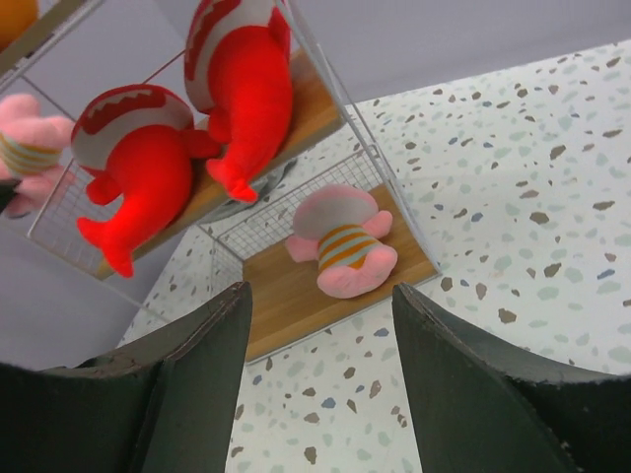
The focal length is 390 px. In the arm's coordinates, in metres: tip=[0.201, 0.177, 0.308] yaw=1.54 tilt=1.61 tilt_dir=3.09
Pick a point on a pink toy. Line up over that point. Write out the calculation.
Pink toy: pixel (340, 224)
Where the gripper would land: (495, 457)
Gap right in the picture ≈ -0.097 m
Gap up in the picture ≈ 0.260 m
Picture right, in the arm's axes = (cos(yaw), sin(yaw)) = (cos(1.54), sin(1.54)) = (0.031, 1.000)
Picture up, in the arm's axes = (-sin(yaw), cos(yaw)) = (-1.000, 0.031)
Move = gap right × picture right + gap up × picture up = -0.097 × (0.031, 1.000) + 0.260 × (-1.000, 0.031) = (-0.263, -0.089) m
New position = tip + move = (0.201, 0.177) + (-0.263, -0.089) = (-0.062, 0.088) m
Length of the move = √((-0.263)² + (-0.089)²) = 0.278 m
Lined up already (within 0.02 m)? 0.278 ≥ 0.02, so no
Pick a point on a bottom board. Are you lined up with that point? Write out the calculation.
Bottom board: pixel (292, 309)
Where the gripper would land: (495, 457)
Gap right in the picture ≈ -0.215 m
Gap up in the picture ≈ 0.209 m
Picture right, in the arm's axes = (cos(yaw), sin(yaw)) = (cos(1.54), sin(1.54)) = (0.031, 1.000)
Picture up, in the arm's axes = (-sin(yaw), cos(yaw)) = (-1.000, 0.031)
Move = gap right × picture right + gap up × picture up = -0.215 × (0.031, 1.000) + 0.209 × (-1.000, 0.031) = (-0.216, -0.209) m
New position = tip + move = (0.201, 0.177) + (-0.216, -0.209) = (-0.015, -0.032) m
Length of the move = √((-0.216)² + (-0.209)²) = 0.301 m
Lined up (within 0.02 m)? 0.301 ≥ 0.02, so no
